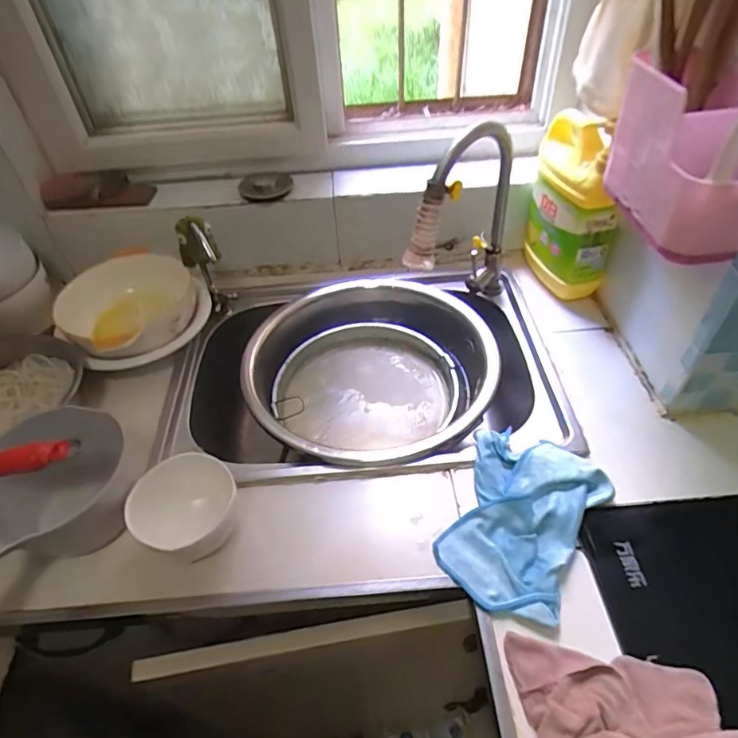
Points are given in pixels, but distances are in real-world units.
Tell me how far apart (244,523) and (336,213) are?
46.8 centimetres

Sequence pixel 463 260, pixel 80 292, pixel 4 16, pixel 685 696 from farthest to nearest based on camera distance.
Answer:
pixel 463 260 > pixel 80 292 > pixel 4 16 > pixel 685 696

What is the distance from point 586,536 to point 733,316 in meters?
0.26

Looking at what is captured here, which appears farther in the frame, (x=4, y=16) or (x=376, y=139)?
(x=376, y=139)

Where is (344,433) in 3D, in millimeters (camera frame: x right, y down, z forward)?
(-33, 87, 690)

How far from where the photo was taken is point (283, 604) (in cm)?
50.7

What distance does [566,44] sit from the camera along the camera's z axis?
68.1cm

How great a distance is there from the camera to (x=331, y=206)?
0.77 meters

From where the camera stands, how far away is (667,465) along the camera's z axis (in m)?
0.62

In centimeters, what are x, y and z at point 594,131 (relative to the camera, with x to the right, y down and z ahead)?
(26.3, -27.7, 59.5)

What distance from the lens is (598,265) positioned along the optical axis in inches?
27.20

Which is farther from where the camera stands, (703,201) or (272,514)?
(272,514)

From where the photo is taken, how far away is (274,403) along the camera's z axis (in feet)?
2.30

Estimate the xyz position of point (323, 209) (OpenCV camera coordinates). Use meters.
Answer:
(-0.068, -0.241, 0.769)

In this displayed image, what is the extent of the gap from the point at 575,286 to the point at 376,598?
19.18 inches

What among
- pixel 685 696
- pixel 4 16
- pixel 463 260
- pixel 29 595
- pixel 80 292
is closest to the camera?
pixel 685 696

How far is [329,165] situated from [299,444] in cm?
45.0

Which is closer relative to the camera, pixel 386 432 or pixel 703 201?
pixel 703 201

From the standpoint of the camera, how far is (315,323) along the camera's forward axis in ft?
2.57

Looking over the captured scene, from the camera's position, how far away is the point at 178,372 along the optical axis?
0.70 metres

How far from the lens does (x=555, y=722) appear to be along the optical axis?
40.8 centimetres

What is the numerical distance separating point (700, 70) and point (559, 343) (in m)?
0.34

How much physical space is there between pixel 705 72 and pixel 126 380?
721 mm
